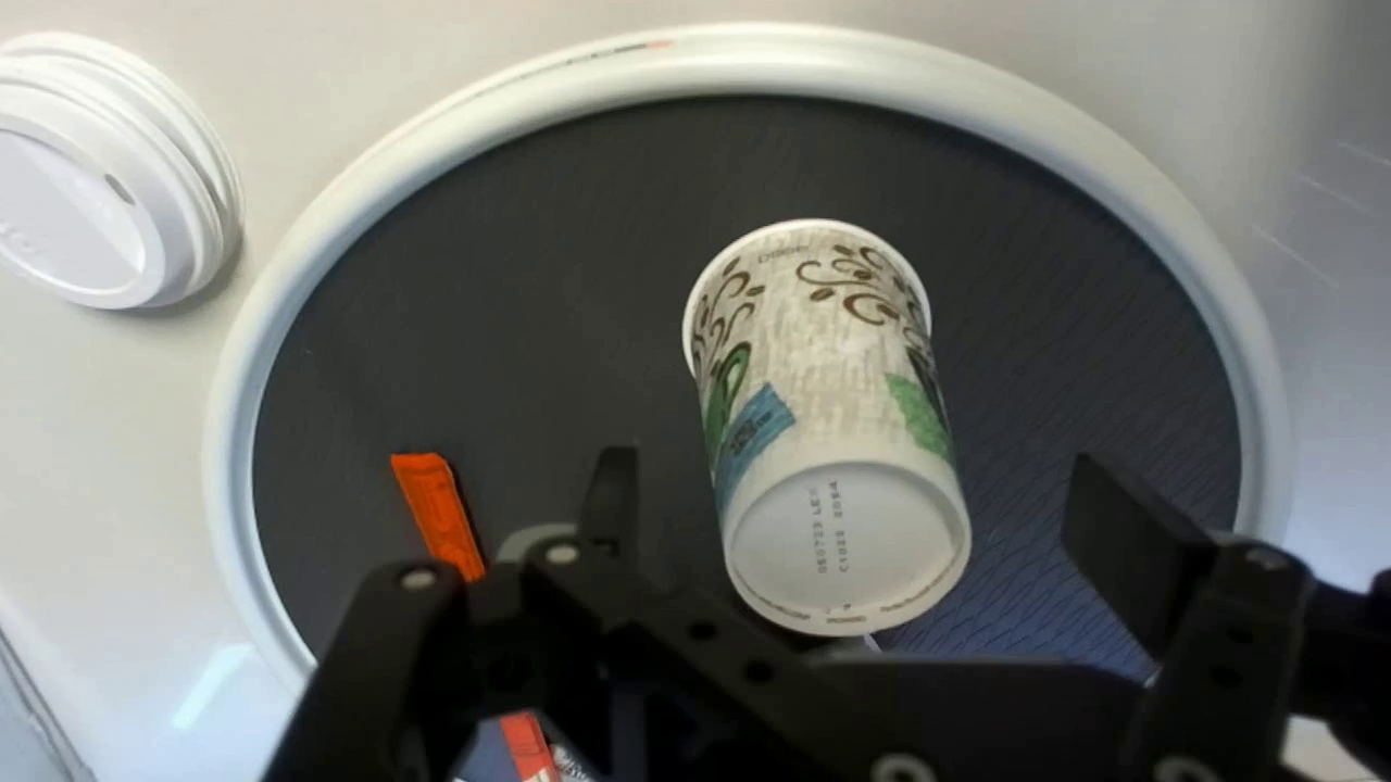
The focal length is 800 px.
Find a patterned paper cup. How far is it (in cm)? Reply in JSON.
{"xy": [804, 324], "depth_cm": 22.5}
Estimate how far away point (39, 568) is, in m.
0.39
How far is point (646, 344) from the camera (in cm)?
29.6
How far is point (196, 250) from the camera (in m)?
0.28
